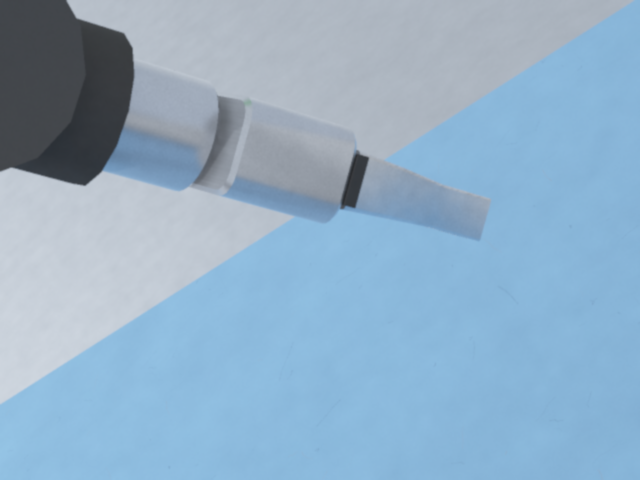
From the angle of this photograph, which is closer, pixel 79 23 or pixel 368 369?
pixel 79 23

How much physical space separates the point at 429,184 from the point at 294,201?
8.1 centimetres

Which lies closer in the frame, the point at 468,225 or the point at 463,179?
the point at 468,225

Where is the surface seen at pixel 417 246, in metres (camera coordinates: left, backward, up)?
(-0.057, -1.110, -0.004)

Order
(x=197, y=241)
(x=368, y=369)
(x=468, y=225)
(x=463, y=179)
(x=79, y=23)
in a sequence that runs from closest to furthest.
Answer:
(x=79, y=23), (x=468, y=225), (x=368, y=369), (x=463, y=179), (x=197, y=241)

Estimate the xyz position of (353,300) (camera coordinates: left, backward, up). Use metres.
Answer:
(-0.020, -1.111, -0.036)

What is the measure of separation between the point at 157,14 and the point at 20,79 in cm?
353.3

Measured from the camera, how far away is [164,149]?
767mm

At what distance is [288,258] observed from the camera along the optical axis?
120.9 centimetres

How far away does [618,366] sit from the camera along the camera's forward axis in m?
0.893

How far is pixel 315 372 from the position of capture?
1076mm

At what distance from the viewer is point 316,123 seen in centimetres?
77.9

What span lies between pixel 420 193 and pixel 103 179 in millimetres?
2846

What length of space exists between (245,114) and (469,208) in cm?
13.7

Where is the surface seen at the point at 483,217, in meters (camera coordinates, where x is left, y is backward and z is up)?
(-0.074, -0.856, 0.010)

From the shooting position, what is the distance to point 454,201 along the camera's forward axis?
2.775ft

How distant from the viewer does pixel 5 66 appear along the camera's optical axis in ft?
2.323

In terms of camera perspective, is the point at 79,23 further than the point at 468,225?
No

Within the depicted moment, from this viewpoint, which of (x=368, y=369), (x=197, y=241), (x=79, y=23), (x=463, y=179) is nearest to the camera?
(x=79, y=23)

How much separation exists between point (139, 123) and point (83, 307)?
8.169ft

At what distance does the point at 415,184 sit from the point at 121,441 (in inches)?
16.20

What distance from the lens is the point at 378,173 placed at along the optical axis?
2.636 ft

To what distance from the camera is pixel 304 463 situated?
100.9cm
